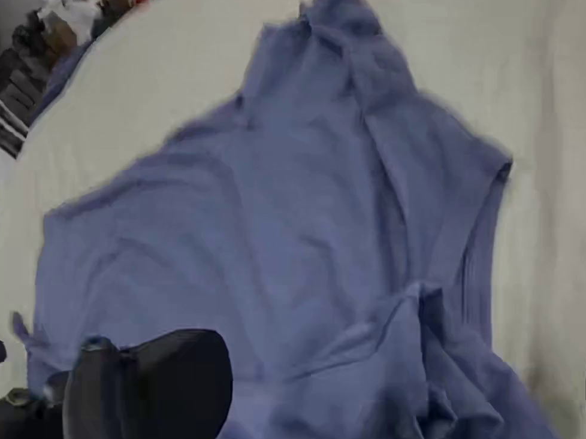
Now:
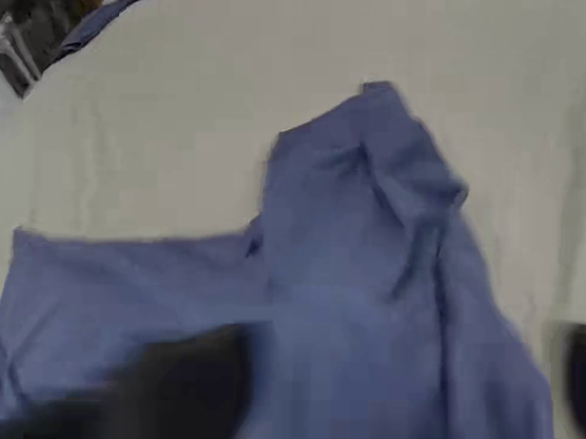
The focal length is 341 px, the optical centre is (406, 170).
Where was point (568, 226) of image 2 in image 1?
[550, 156]
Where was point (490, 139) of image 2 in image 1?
[450, 79]
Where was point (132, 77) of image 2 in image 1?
[107, 108]
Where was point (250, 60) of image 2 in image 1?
[208, 60]
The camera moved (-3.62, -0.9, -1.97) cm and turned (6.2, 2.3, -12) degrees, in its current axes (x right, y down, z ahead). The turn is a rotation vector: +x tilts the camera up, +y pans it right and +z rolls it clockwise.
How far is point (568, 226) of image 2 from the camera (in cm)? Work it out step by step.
In image 1: (550, 156)
Lens distortion: too large to triangulate
Estimated depth: about 22.7 cm
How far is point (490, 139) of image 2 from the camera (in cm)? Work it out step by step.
In image 1: (450, 79)
Lens distortion: small
With the camera's turn undone = (450, 79) rotated by (-6.2, -2.3, 12) degrees = (449, 127)
Disparity in x = 449 - 490 = -41 px
Pixels from centre = 449 - 406 = 43 px
Depth = (focal length * move right - pixels from centre * move ahead) / disparity = (341 * (-3.62) - 43 * (-1.97)) / (-41) = (-1234.42 - (-84.71)) / (-41) = -1149.71 / (-41) = 28.0 cm
